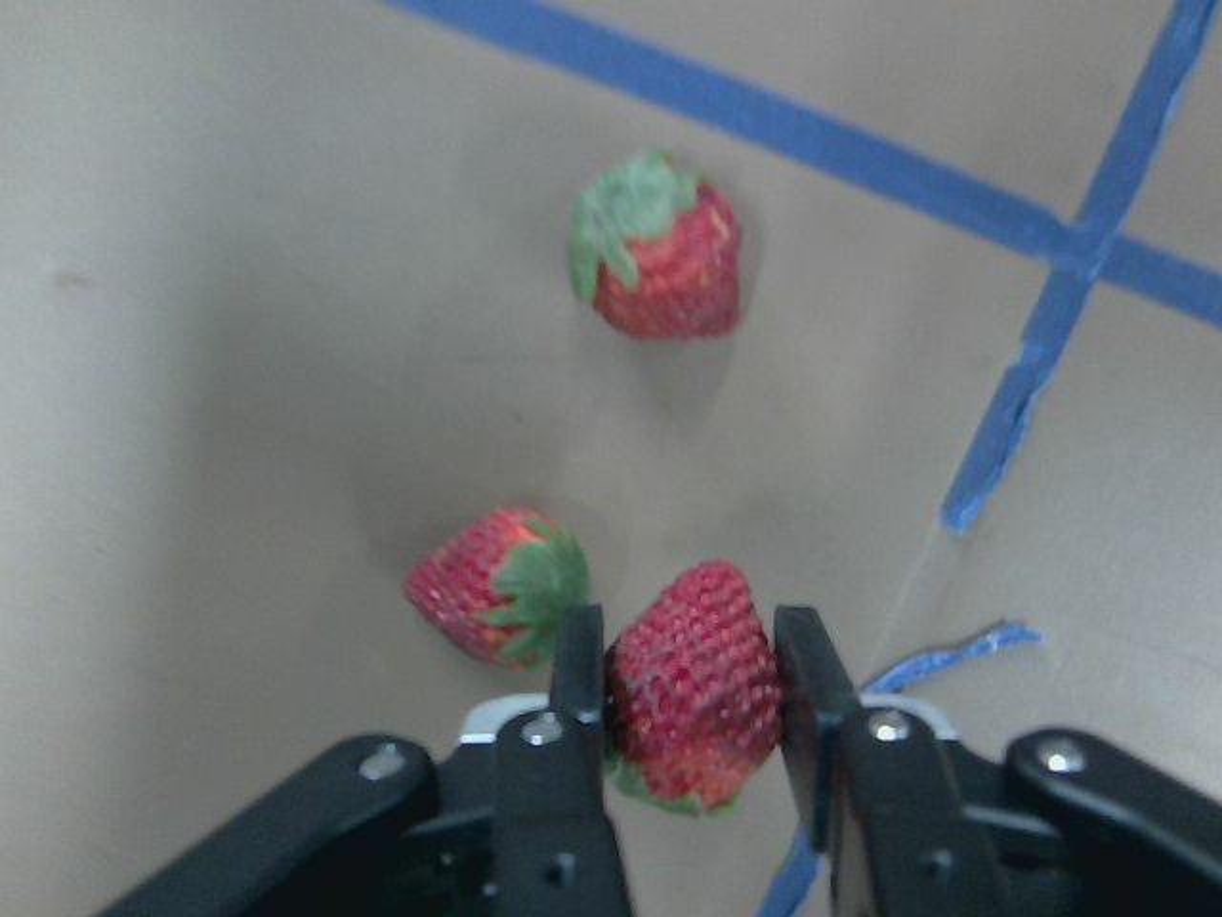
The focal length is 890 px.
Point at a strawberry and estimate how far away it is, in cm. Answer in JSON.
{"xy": [655, 234], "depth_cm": 19.7}
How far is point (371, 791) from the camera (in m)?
0.101
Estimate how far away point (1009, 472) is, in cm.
21.9
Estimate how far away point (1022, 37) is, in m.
0.200
